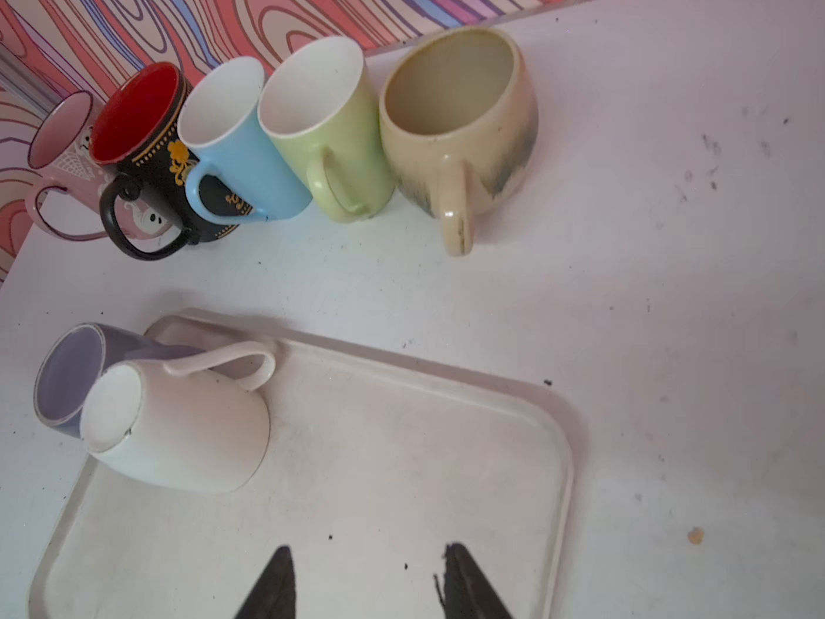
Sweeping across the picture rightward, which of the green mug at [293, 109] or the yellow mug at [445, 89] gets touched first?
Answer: the green mug
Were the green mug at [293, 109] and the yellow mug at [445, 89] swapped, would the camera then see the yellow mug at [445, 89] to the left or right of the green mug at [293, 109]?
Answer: left
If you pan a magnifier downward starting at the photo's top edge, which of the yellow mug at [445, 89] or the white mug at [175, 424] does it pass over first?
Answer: the yellow mug
